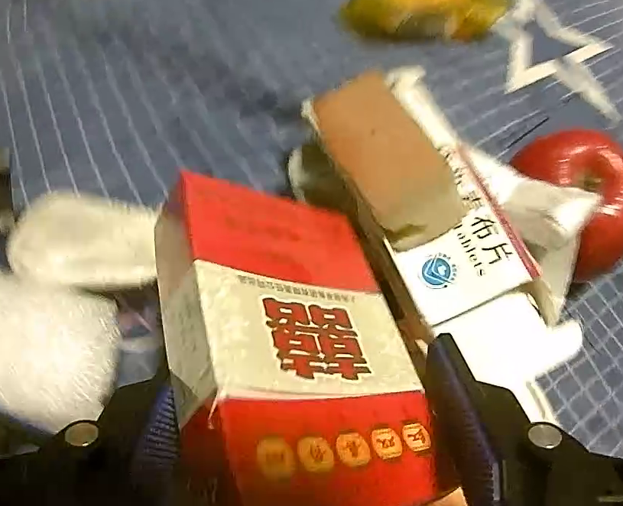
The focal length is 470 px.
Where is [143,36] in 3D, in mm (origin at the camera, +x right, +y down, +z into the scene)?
(-114, -144, 279)

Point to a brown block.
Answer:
[384,160]

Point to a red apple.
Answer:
(616, 205)

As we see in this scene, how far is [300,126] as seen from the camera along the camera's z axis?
258 millimetres

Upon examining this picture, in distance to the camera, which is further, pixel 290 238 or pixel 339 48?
pixel 339 48

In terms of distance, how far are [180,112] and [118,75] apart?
0.06 m

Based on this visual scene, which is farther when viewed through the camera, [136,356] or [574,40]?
[574,40]

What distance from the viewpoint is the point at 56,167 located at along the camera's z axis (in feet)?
0.76

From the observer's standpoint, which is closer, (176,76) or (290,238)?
(290,238)

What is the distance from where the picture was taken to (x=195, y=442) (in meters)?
0.09

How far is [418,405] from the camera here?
0.10 m

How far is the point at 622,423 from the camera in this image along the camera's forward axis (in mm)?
208

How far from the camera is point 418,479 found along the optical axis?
0.09 m

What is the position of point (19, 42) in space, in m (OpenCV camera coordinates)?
(-0.213, -0.149, 0.268)

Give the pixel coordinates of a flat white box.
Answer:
(461, 275)

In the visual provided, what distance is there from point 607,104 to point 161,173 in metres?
0.34

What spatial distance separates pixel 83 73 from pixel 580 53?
0.40 m

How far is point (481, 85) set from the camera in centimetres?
29.8

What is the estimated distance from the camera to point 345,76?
11.10 inches

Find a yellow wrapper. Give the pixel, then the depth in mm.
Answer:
(423, 8), 299 mm

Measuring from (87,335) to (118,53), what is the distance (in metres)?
0.20
